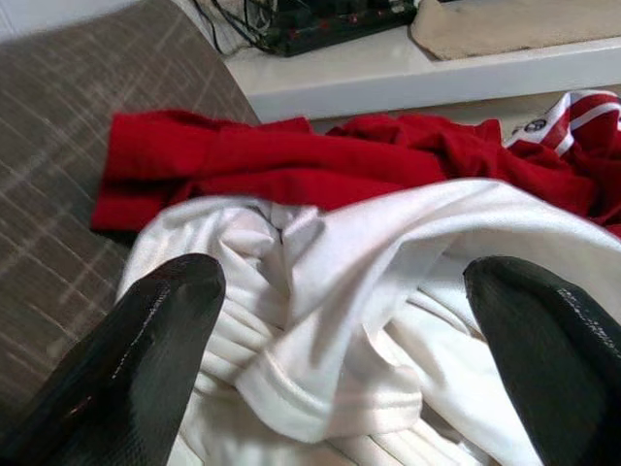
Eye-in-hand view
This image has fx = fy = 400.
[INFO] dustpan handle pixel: Not in the image.
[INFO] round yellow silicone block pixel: Not in this picture.
